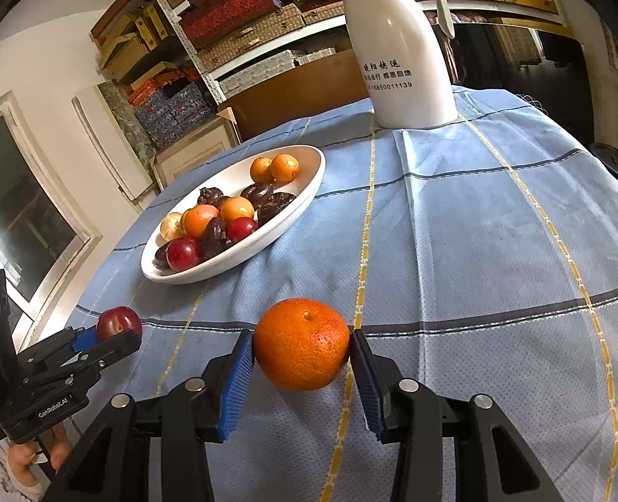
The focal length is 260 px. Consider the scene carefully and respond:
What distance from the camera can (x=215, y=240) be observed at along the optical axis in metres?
0.231

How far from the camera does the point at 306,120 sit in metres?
0.583

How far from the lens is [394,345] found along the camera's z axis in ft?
0.433

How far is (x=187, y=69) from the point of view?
122.6cm

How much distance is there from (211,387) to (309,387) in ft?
0.153

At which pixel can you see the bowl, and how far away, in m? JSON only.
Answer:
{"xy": [297, 211], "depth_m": 0.226}

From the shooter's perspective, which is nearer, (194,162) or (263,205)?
(263,205)

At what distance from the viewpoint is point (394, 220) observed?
0.681ft

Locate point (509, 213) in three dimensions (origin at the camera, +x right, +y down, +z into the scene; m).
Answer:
(0.158, -0.032, 0.160)

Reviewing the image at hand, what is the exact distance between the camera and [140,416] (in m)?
0.057

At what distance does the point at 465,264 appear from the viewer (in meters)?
0.150

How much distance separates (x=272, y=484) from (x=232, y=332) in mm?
116

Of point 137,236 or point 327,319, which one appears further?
point 137,236

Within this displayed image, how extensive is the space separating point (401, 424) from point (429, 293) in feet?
0.333

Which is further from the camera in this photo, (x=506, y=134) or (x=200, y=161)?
(x=200, y=161)

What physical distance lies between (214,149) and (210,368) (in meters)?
1.348

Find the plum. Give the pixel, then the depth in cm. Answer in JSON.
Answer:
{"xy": [119, 322], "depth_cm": 15.3}

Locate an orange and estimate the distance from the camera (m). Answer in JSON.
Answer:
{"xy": [301, 343], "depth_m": 0.103}

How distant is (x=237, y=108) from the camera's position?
3.683 ft

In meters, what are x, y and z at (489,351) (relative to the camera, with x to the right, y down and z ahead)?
(0.095, 0.050, 0.104)
